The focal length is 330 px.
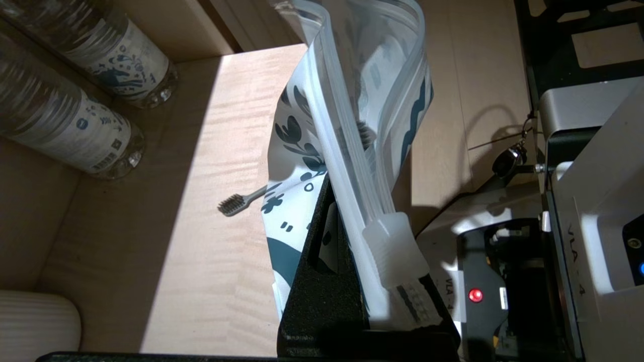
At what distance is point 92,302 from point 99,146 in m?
0.148

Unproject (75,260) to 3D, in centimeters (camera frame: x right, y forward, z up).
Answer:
(-25.2, 33.0, -7.7)

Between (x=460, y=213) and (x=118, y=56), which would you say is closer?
(x=118, y=56)

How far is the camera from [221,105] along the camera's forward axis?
0.354 m

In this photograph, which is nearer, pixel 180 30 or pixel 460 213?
pixel 180 30

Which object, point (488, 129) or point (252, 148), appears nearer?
point (252, 148)

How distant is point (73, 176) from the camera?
36.7cm

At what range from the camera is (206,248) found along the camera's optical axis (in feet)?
0.951

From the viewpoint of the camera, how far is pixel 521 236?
0.759m

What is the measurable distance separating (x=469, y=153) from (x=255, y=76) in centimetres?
88.8

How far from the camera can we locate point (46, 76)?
0.269 metres

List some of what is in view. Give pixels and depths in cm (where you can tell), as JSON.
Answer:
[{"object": "bag", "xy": [352, 151]}, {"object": "toothbrush", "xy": [241, 200], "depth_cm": 29.1}]

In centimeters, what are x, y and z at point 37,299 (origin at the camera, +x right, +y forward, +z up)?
(-24.3, 27.6, -9.7)

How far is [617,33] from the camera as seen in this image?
36.0 cm

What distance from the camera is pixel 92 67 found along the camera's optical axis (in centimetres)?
31.8

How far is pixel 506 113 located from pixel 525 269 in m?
0.586

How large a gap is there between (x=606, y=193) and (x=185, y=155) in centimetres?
36.3

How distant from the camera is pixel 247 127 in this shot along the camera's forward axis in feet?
1.087
